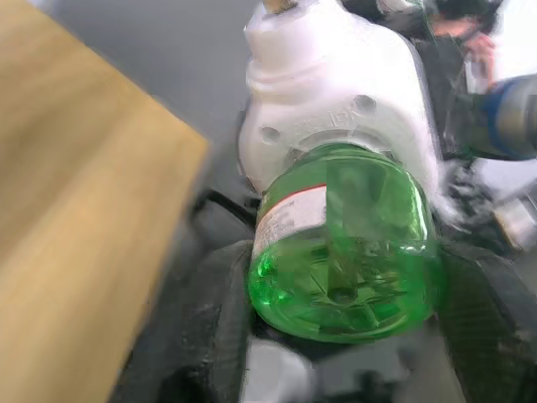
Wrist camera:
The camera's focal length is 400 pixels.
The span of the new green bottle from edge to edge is 3.9 centimeters.
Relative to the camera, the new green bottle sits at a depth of 8.2 centimeters.
